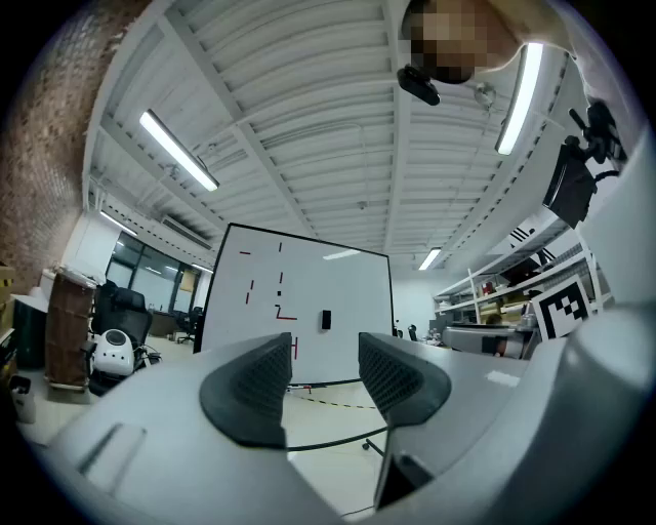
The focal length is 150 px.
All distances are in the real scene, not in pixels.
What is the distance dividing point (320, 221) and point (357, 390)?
3.174 m

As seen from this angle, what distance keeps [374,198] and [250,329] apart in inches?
92.97

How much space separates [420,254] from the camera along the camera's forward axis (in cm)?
379.9

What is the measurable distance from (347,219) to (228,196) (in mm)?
2184

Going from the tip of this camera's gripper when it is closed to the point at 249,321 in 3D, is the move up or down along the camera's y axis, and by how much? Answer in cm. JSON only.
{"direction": "down", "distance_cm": 27.3}

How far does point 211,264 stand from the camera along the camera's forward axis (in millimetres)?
4256

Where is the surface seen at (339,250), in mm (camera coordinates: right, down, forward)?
(80, -74, 1105)

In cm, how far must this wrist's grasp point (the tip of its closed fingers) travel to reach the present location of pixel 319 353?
84.8

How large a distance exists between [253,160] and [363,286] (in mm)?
1783

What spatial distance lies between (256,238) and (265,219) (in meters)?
2.212

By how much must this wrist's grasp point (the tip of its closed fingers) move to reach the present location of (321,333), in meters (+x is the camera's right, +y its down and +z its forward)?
(-0.051, 0.374, 0.746)

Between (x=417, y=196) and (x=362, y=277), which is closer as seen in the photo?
(x=362, y=277)

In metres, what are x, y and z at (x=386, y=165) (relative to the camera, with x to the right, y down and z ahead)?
(0.746, -1.224, 1.732)

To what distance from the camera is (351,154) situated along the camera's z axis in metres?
1.622

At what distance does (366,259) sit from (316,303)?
513 millimetres

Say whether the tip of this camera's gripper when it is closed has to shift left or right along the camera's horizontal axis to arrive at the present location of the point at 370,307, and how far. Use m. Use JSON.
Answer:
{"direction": "right", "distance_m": 0.283}

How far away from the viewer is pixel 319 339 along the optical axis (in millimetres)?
838

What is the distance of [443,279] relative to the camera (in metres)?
4.223

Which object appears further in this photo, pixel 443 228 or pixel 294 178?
pixel 443 228

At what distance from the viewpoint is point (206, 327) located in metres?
0.652

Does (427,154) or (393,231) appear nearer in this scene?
(427,154)

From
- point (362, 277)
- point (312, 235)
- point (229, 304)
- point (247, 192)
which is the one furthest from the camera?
point (312, 235)

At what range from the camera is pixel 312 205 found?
251.3cm

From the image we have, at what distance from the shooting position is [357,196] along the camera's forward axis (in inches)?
89.74

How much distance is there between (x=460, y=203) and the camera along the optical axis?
2.132 m

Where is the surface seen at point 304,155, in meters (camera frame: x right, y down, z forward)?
(-0.288, -1.285, 1.657)

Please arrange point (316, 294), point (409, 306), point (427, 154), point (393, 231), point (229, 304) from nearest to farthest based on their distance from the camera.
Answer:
point (229, 304) < point (316, 294) < point (427, 154) < point (393, 231) < point (409, 306)
